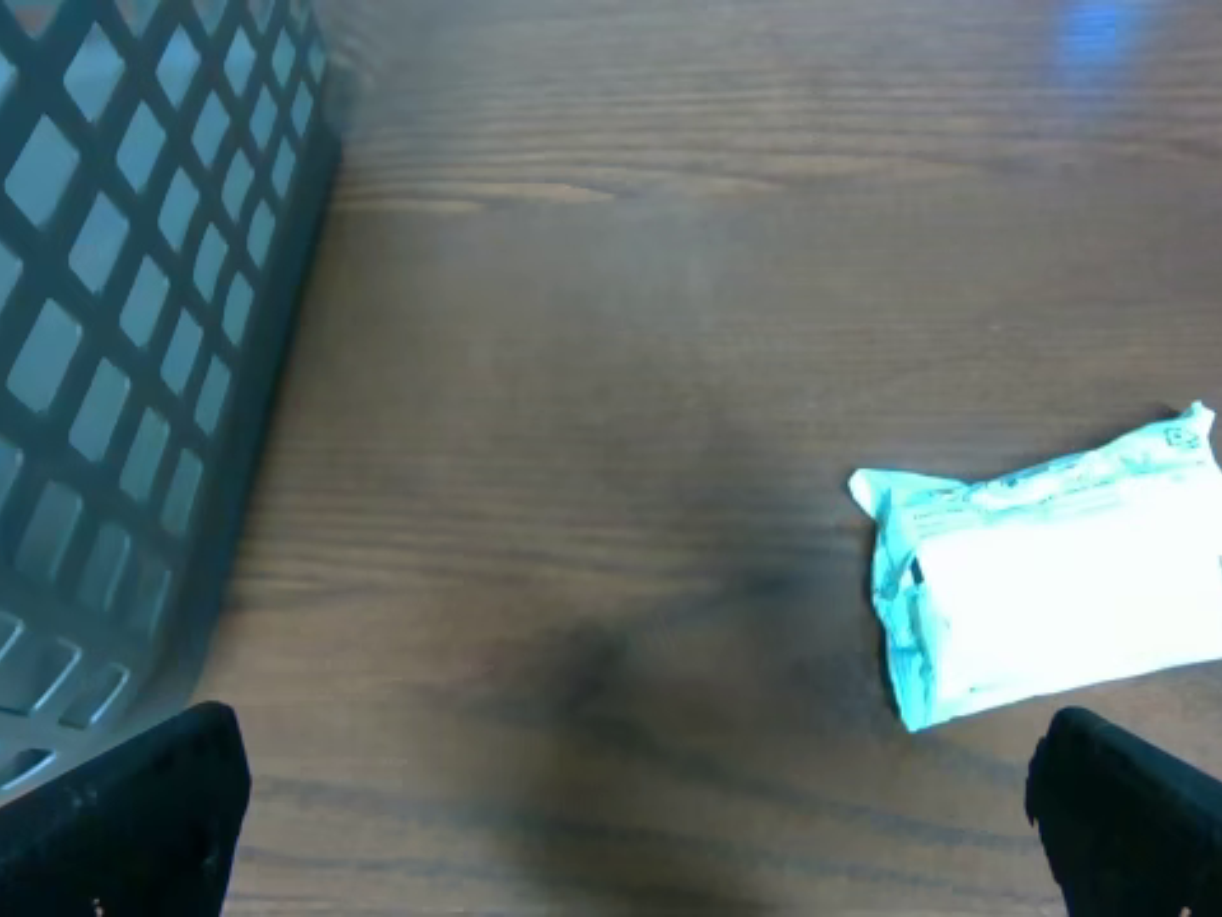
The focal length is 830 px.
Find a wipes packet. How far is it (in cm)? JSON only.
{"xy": [1070, 574], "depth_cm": 23.9}
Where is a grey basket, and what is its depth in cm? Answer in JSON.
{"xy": [75, 151], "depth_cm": 19.9}
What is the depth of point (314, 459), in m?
0.315
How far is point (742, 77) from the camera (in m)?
0.399
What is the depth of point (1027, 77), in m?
0.377
